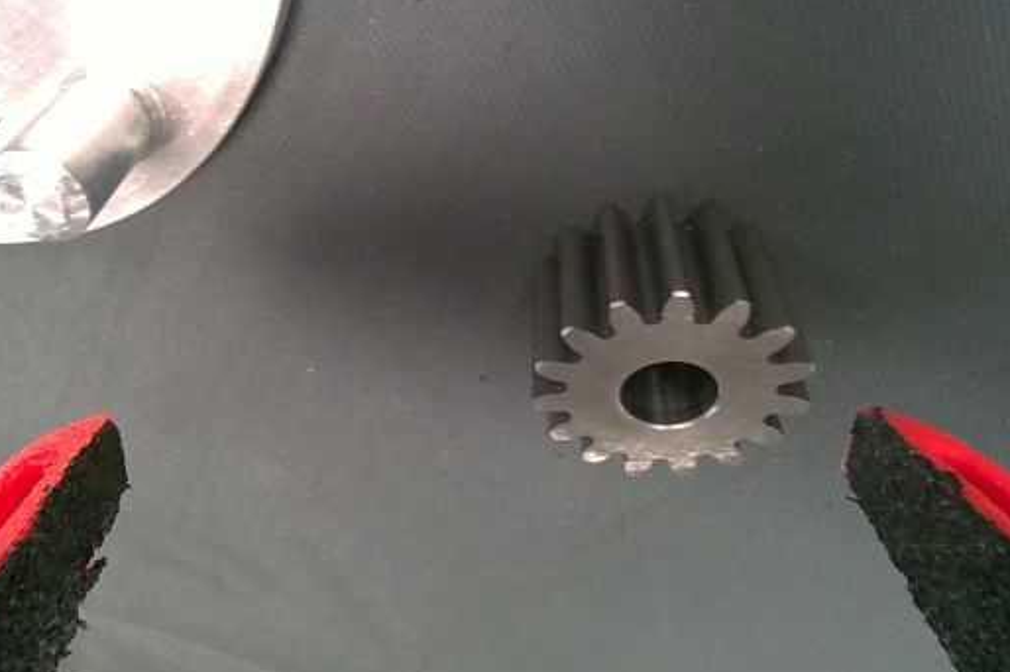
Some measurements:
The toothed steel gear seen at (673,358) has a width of 38 millimeters.
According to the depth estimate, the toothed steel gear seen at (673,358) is 115 millimeters from the camera.
